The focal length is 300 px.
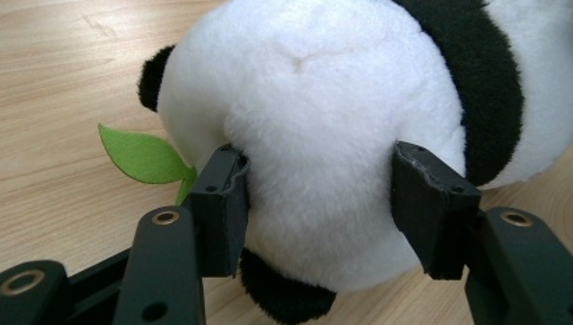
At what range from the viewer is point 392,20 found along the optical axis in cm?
10.1

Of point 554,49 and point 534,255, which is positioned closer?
point 534,255

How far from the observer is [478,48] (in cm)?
10.5

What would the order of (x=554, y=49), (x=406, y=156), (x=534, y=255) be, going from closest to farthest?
(x=534, y=255)
(x=406, y=156)
(x=554, y=49)

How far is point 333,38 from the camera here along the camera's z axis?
95mm

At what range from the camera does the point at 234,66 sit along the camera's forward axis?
96mm

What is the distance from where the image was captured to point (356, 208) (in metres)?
0.092

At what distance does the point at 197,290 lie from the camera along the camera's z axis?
0.167 ft

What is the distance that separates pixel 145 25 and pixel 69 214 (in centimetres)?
15.7

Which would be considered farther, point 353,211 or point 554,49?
point 554,49

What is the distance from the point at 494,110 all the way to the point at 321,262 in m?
0.083

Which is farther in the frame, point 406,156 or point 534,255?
point 406,156

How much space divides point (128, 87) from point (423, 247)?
195mm

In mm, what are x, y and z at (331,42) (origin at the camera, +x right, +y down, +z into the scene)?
(14, -38, 95)

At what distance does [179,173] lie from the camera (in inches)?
6.65

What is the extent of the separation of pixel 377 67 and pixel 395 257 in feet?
0.203

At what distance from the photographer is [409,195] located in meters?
0.083

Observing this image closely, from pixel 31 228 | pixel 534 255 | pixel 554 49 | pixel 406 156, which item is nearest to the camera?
pixel 534 255

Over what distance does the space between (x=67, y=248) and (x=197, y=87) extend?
10.0 cm

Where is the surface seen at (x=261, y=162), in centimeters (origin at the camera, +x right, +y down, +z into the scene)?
(-0.7, 0.0, 9.1)

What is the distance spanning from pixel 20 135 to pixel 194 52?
12.5 cm

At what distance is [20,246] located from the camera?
5.21 inches

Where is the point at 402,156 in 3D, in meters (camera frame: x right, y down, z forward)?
(0.033, -0.002, 0.086)
